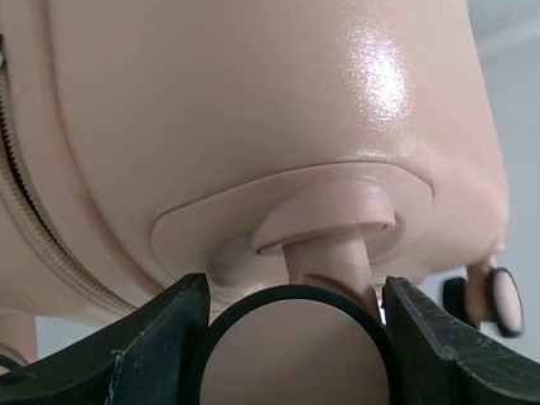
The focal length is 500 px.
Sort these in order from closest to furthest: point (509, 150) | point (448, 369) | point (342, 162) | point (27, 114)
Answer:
point (448, 369), point (342, 162), point (27, 114), point (509, 150)

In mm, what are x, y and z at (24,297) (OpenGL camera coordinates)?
(-110, -43, -231)

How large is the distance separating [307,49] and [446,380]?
10.5 centimetres

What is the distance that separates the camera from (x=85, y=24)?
0.164m

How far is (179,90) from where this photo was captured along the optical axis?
153 mm

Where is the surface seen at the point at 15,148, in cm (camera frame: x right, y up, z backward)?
(-9.0, 1.9, -18.6)

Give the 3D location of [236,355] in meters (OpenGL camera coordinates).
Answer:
(-0.008, -0.037, -0.119)

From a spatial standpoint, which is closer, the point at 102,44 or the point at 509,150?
the point at 102,44

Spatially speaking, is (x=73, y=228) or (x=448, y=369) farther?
(x=73, y=228)

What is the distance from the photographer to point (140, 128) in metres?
0.158

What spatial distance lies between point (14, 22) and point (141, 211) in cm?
7.7

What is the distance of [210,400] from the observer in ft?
0.382

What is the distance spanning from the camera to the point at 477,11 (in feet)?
2.842

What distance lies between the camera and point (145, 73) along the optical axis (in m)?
0.157

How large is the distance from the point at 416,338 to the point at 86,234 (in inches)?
5.04

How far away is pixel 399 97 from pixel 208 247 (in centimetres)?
8.1

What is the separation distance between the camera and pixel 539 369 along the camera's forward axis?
0.072m

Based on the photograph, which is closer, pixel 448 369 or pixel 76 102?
pixel 448 369

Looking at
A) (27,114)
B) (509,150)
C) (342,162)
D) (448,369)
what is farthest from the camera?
(509,150)

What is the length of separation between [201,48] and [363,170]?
2.40 inches

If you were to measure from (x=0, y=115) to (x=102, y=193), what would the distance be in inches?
2.15

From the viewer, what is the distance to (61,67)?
6.64 inches

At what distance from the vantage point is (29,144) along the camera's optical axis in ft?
0.588
